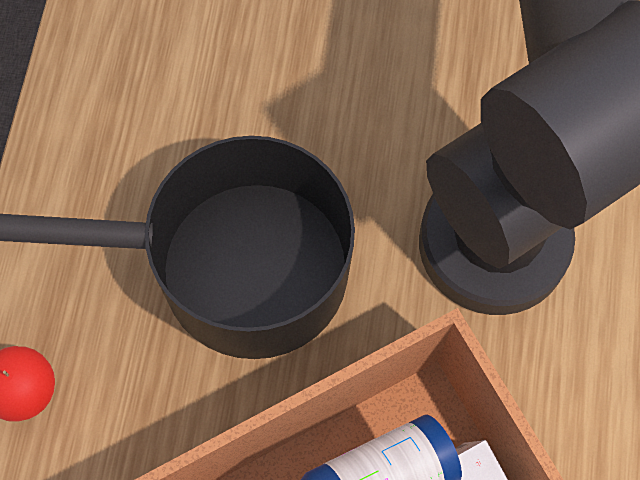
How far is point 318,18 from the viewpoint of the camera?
42.69 inches

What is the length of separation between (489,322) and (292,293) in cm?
17.4

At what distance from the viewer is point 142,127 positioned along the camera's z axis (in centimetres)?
104.1

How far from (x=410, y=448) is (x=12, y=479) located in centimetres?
34.9

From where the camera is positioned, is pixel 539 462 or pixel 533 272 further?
pixel 533 272

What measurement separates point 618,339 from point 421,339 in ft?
0.728

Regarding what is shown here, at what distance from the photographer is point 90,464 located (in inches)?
36.61

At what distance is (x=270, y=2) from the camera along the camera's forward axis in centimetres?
109.0

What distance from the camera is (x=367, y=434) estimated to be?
0.937m

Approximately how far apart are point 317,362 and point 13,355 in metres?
0.253

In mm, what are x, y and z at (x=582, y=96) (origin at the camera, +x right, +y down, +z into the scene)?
(153, -84, 652)

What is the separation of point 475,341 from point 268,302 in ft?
0.690

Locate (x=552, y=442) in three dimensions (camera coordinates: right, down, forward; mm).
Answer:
(196, 170, 939)

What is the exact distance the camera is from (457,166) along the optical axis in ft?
2.652

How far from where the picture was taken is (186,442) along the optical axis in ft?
3.074

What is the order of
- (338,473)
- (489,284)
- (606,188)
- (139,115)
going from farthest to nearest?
1. (139,115)
2. (489,284)
3. (338,473)
4. (606,188)

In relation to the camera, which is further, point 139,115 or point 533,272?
point 139,115

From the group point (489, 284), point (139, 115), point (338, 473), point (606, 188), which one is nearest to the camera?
point (606, 188)

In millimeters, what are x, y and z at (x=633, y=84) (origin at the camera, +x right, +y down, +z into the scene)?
(184, -91, 656)

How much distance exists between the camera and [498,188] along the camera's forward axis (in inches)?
31.39

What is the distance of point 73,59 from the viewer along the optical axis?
1066mm

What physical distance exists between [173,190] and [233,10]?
0.772 feet
